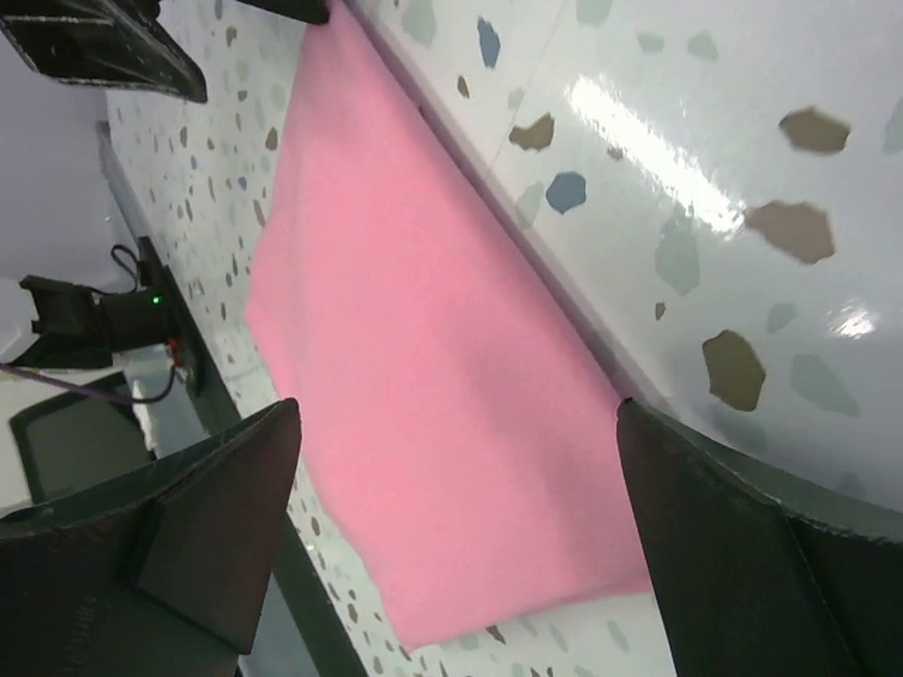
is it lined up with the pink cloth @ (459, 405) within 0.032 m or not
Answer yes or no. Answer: no
